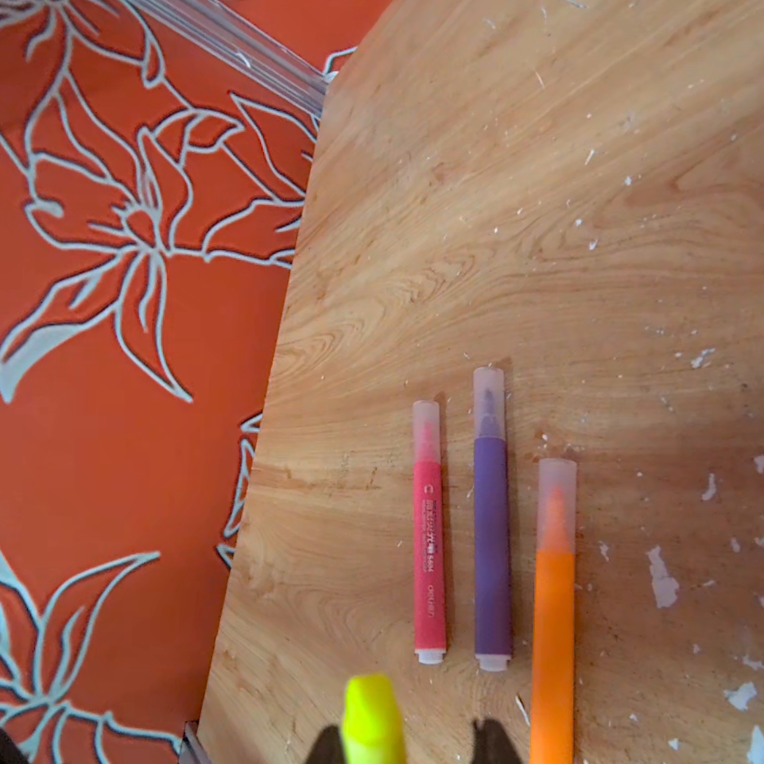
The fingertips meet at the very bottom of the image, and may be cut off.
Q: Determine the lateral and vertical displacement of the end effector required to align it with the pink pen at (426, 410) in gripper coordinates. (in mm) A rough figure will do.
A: In the gripper frame, pointing the fingers straight at the pink pen at (426, 410) calls for a shift of 5 mm right and 35 mm down.
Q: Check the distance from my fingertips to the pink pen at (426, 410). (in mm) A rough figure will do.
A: The pink pen at (426, 410) sits 231 mm from the gripper's fingertips.
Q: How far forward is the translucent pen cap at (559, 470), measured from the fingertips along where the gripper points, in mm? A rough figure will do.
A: Counting only the direction the gripper points, the translucent pen cap at (559, 470) is ahead of the jaw tips by 134 mm.
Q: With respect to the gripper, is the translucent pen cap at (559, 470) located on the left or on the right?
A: Relative to the end effector, the translucent pen cap at (559, 470) falls on the right.
